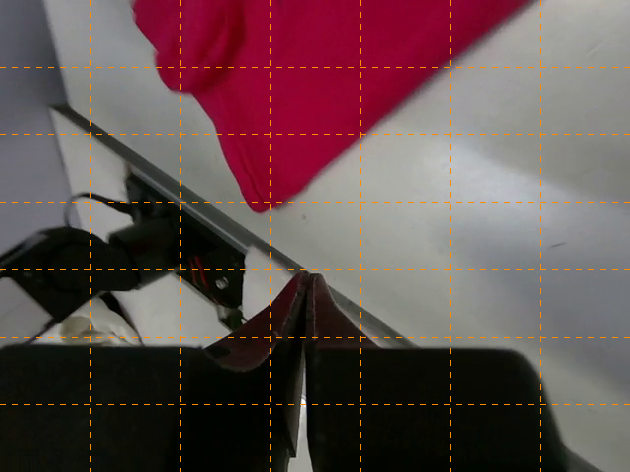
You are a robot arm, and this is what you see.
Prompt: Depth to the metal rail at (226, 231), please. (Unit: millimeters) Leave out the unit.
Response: 358

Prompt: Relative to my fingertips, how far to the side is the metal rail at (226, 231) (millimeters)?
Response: 85 left

